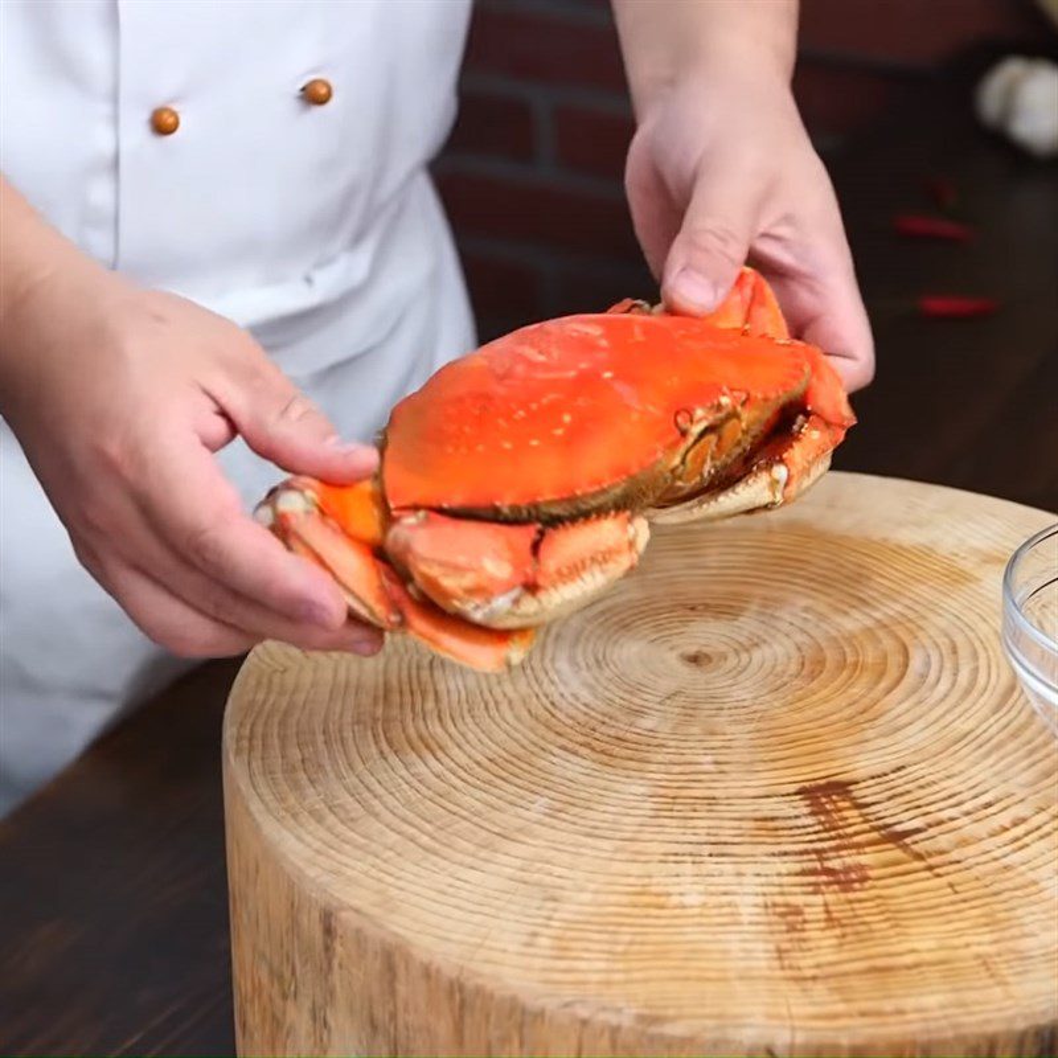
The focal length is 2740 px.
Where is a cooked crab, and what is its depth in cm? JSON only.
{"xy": [564, 464], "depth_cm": 95.0}
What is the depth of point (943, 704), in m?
1.009
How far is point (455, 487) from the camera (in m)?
0.946
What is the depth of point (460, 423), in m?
0.962
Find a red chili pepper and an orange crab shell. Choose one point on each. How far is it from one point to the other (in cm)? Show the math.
Red chili pepper: pixel (955, 306), depth ≈ 152.7 cm
Orange crab shell: pixel (577, 405), depth ≈ 96.4 cm
Difference in the image plane ≈ 23.5 cm
Depth difference = 152.7 - 96.4 = 56.3 cm
Straight-line distance = sqrt(difference in the image plane^2 + depth difference^2) = sqrt(23.5^2 + 56.3^2) = 61.0 cm
